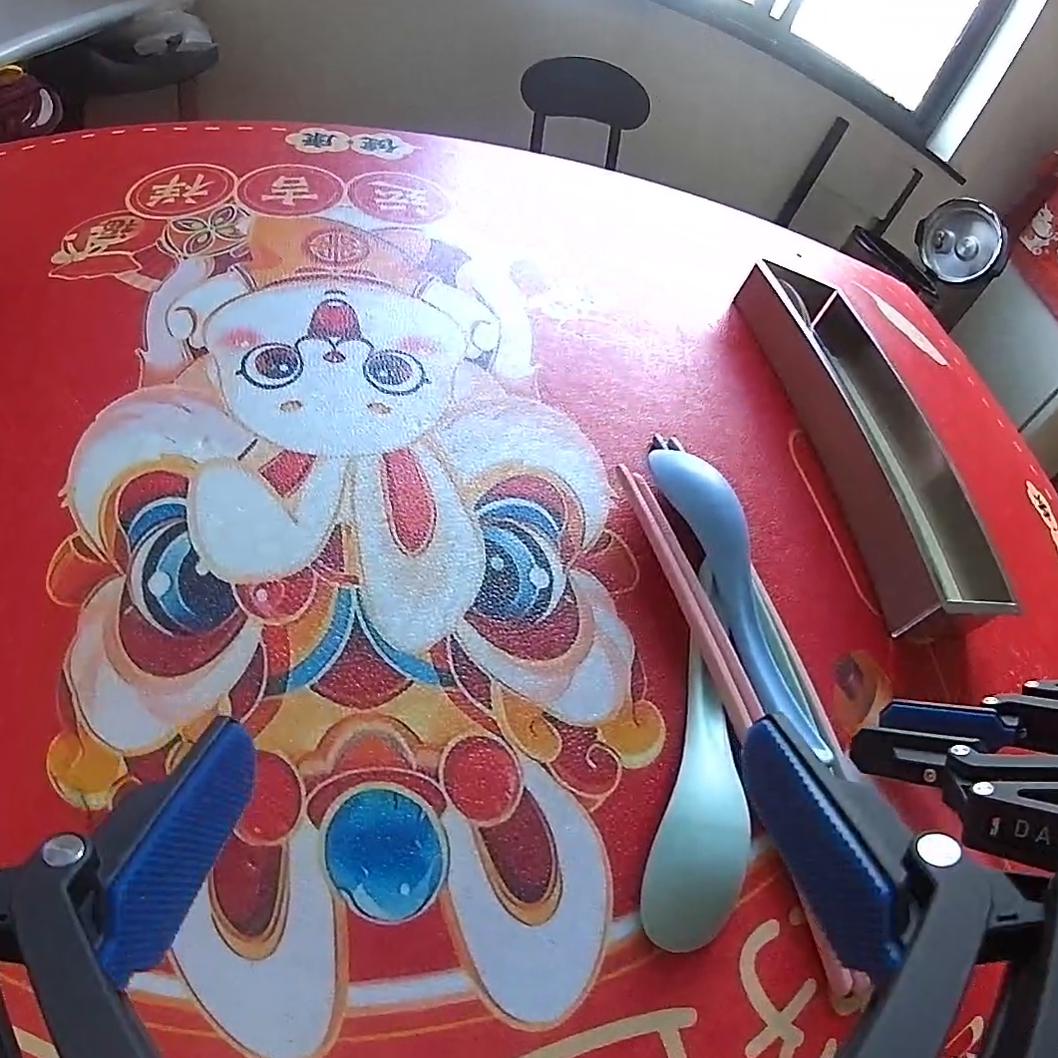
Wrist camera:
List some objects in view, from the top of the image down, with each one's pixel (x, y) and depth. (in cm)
1. black chair: [595, 90]; 77.2 cm
2. silver pot lid: [962, 239]; 112.4 cm
3. blue spoon: [705, 499]; 23.1 cm
4. metal cutlery tray: [934, 569]; 23.7 cm
5. pink chopstick: [741, 703]; 20.0 cm
6. green spoon: [697, 863]; 16.2 cm

